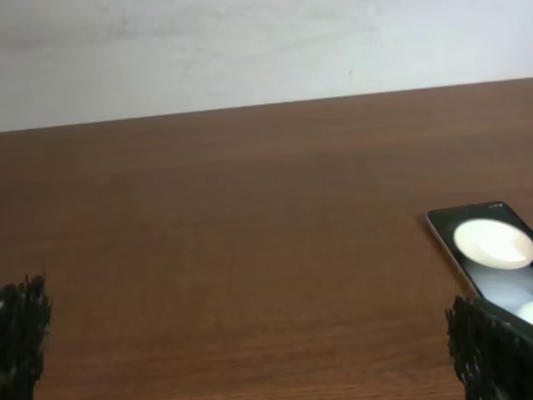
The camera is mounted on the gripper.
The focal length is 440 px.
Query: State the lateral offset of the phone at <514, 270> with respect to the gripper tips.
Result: right: 0.185 m
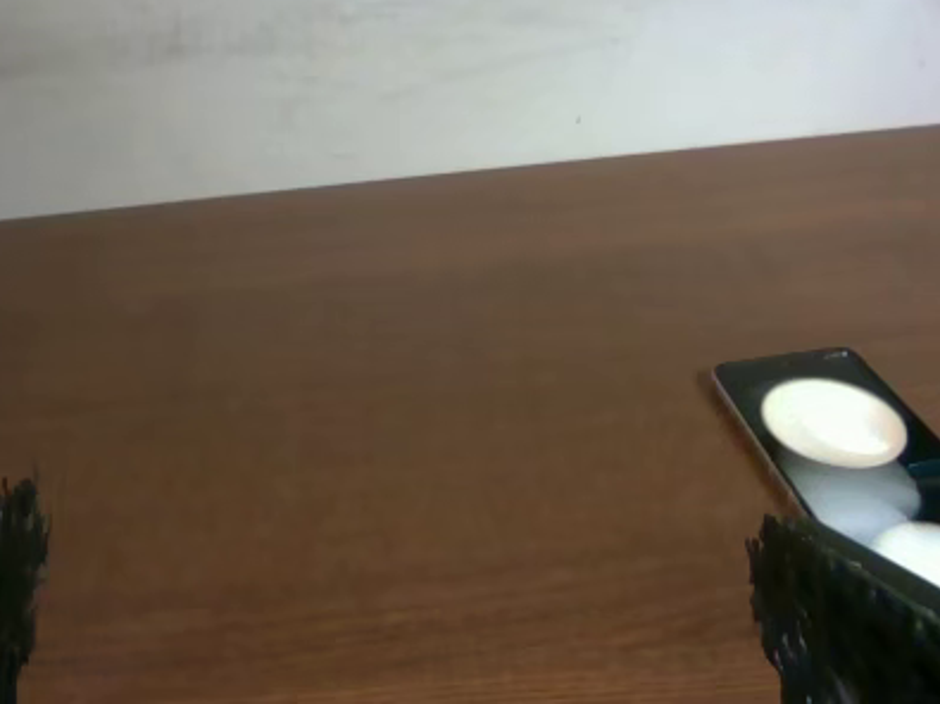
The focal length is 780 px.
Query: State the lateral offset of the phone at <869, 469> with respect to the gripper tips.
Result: right: 0.185 m
